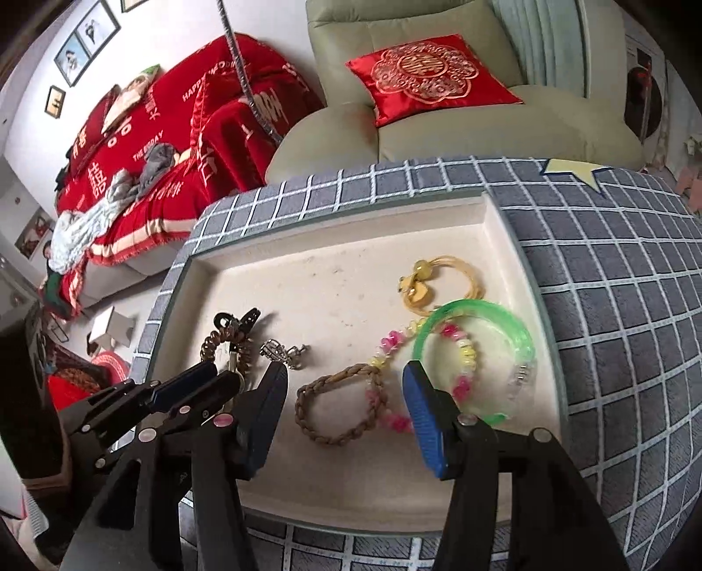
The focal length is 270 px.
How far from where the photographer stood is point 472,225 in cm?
19.7

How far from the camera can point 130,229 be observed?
0.889 meters

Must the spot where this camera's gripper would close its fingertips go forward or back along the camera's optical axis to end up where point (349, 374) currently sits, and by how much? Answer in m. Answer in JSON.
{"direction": "forward", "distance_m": 0.028}

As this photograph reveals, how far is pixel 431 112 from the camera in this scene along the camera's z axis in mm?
522

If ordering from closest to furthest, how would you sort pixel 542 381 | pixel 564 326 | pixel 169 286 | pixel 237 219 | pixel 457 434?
pixel 457 434 < pixel 542 381 < pixel 564 326 < pixel 169 286 < pixel 237 219

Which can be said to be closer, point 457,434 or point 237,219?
point 457,434

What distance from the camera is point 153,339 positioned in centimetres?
24.6

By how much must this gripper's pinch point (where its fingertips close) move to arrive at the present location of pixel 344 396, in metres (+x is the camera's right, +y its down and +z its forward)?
(-0.001, 0.023, 0.030)

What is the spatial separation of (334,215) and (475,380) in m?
0.159

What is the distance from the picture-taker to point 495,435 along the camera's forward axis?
0.066 meters

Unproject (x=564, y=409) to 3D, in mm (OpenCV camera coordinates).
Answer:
(106, 52, 89)

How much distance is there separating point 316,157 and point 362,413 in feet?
1.606

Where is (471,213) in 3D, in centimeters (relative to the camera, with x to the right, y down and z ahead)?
(10.0, -6.8, 18.8)

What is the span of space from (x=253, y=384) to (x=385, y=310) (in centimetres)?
10.8

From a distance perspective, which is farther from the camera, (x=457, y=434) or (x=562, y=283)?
(x=562, y=283)

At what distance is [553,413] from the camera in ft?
0.309

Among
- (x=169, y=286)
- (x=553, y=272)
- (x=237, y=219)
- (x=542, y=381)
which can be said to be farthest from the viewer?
(x=237, y=219)

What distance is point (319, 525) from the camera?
0.096 meters

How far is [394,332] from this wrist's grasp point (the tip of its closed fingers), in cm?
5.0

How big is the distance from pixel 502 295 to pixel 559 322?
4.7cm

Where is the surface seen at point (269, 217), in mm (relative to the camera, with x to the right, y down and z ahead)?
(-87, -97, 301)

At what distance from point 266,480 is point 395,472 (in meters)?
0.084

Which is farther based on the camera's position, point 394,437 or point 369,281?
point 369,281

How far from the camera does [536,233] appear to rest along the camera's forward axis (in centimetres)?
17.7

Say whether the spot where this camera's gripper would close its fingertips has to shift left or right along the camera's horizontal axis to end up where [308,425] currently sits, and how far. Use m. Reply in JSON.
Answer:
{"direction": "left", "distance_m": 0.023}

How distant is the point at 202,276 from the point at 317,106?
1.273 meters

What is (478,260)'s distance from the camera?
0.180 metres
